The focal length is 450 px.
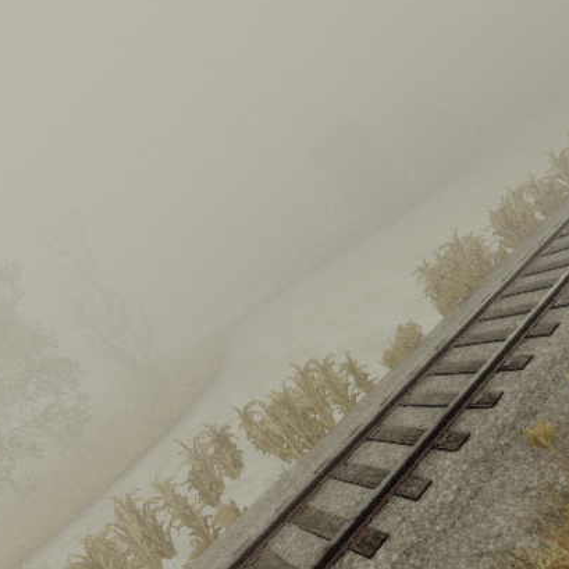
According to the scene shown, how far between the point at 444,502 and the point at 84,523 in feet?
48.6

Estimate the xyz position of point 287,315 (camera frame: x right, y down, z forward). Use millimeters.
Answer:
(159, 2481, 33020)

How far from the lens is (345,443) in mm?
7626

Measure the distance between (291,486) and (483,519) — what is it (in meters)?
3.98

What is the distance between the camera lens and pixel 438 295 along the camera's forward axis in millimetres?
14779

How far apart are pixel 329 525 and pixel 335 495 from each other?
28.0 inches

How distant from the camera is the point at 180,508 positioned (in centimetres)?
1082

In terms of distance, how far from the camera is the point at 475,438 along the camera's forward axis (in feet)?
20.2

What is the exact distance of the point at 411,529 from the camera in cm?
519

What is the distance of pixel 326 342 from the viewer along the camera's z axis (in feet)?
63.7

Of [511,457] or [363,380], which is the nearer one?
[511,457]

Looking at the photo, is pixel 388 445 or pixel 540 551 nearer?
pixel 540 551

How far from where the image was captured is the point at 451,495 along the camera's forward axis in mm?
5421

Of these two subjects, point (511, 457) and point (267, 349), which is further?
point (267, 349)

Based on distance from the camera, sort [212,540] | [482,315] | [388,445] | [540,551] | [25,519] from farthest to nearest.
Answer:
[25,519]
[482,315]
[212,540]
[388,445]
[540,551]

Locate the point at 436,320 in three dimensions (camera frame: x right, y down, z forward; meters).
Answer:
(4.82, 1.26, 14.35)

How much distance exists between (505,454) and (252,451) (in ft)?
28.2

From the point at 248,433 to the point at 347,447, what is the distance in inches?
185

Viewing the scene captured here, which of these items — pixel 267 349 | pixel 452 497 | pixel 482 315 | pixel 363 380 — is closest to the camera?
pixel 452 497
